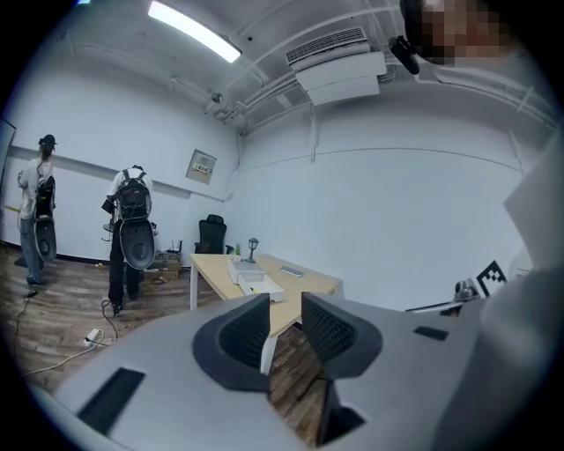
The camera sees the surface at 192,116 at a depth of 1.78 m.
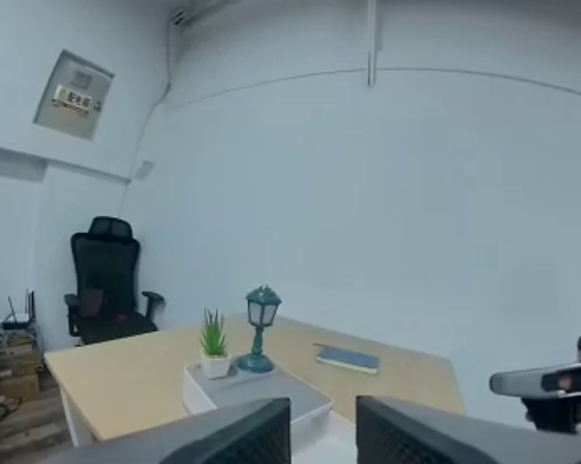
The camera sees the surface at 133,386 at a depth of 0.47 m.
